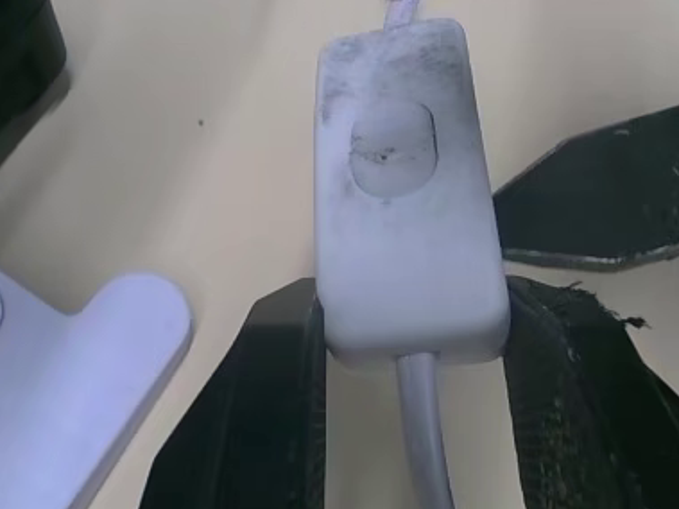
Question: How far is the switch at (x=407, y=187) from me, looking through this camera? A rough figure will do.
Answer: Roughly 10 cm.

